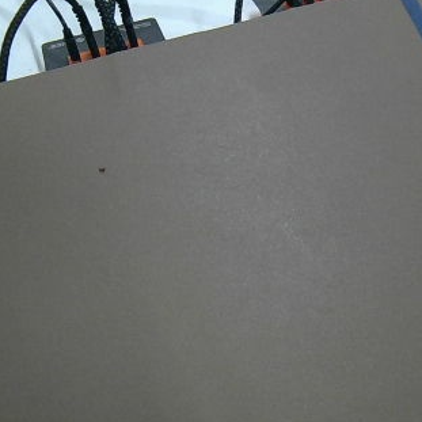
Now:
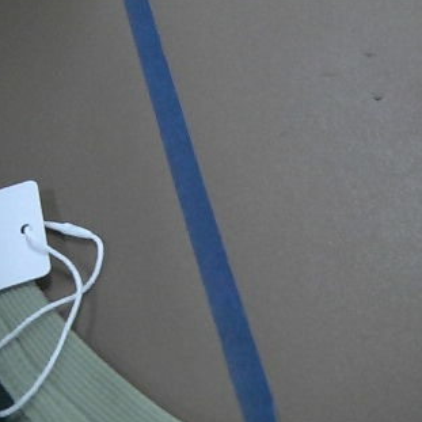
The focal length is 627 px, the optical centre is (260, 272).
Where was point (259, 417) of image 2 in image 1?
out of view
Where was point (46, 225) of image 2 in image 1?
out of view
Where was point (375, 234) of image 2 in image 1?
out of view
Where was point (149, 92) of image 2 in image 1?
out of view
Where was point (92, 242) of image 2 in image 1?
out of view
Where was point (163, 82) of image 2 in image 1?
out of view
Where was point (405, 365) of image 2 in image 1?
out of view
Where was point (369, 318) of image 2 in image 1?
out of view
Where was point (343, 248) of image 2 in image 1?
out of view
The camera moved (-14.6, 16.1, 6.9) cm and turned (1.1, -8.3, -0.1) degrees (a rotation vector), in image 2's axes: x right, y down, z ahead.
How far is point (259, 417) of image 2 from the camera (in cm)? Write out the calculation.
In image 1: out of view, so can't triangulate
Depth by eye ≈ 17.9 cm
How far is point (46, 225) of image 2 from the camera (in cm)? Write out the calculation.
In image 1: out of view, so can't triangulate
Depth by eye ≈ 21.7 cm
